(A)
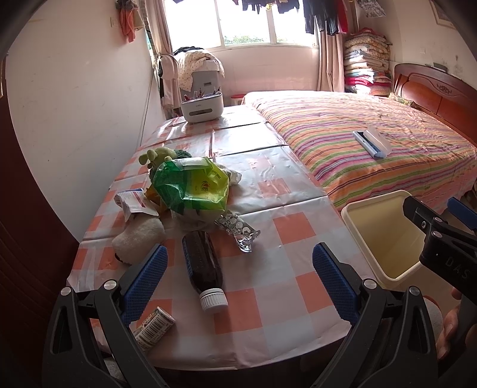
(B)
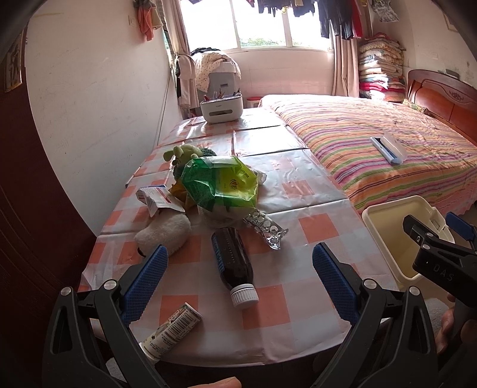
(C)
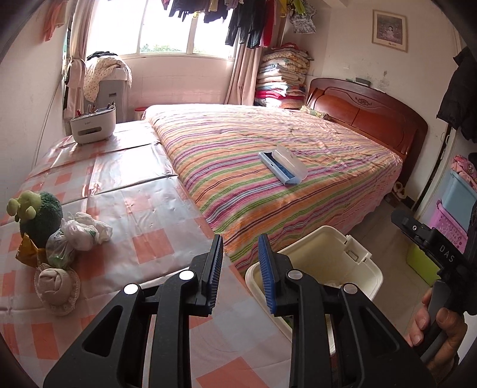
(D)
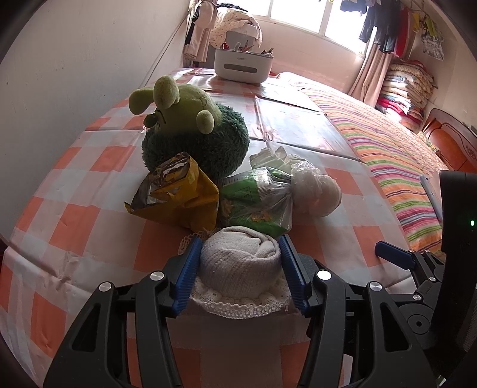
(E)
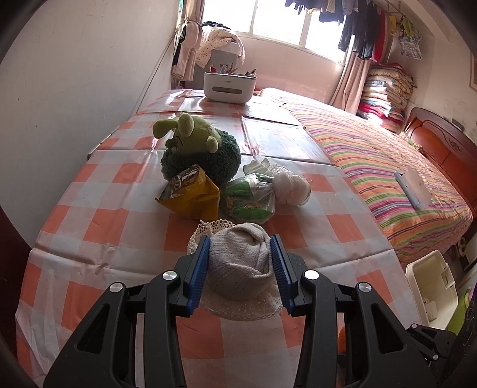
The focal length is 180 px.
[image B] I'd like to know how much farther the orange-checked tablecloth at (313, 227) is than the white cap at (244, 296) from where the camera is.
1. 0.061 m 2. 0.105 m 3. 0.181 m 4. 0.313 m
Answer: 2
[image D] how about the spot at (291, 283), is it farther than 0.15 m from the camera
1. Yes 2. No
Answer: 2
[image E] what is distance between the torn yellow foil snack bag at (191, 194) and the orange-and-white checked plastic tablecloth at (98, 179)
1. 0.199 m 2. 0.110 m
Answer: 1
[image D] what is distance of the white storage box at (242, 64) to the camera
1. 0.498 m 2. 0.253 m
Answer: 1
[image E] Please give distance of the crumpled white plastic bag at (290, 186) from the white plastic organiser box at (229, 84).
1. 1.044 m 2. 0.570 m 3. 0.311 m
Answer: 2
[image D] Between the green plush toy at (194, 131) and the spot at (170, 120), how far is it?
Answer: 0.023 m.
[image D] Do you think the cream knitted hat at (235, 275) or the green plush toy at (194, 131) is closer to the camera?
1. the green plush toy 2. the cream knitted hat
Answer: 2
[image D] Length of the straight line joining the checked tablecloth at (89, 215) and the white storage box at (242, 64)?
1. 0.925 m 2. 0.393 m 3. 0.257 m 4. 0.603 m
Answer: 4
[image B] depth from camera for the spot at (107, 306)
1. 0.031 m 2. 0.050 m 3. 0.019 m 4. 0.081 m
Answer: 2
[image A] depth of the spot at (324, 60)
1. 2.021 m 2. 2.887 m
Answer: 1
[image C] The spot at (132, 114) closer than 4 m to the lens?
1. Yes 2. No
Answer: 1
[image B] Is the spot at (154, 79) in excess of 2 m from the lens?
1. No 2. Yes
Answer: 1
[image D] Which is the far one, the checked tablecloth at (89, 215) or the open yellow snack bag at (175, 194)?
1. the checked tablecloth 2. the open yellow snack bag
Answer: 1
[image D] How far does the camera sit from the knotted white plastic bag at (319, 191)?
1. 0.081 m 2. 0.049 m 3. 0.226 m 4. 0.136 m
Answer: 4
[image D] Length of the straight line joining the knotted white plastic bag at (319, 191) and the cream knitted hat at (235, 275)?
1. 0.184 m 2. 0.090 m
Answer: 2
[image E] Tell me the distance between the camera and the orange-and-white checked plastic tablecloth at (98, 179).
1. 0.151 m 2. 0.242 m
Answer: 2
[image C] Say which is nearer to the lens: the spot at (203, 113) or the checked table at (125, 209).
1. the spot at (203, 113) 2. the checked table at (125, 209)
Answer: 2
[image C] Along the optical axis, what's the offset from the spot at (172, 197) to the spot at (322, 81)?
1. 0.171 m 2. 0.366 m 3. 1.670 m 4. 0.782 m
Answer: 3
